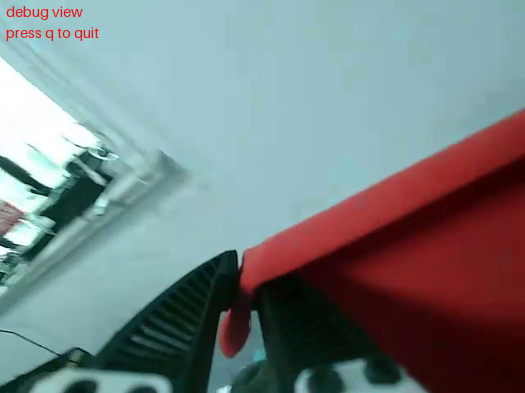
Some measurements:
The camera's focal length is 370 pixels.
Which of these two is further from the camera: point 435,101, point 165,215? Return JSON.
{"value": "point 165,215"}
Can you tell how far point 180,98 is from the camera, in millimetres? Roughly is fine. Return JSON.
{"value_mm": 525}
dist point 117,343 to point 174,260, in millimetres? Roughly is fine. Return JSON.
{"value_mm": 677}
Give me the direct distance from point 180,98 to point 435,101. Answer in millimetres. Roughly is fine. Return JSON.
{"value_mm": 341}
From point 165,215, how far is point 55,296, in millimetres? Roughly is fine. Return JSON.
{"value_mm": 434}
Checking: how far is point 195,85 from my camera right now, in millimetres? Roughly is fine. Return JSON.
{"value_mm": 511}
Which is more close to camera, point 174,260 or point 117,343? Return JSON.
{"value": "point 117,343"}
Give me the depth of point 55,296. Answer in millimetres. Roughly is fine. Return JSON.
{"value_mm": 887}
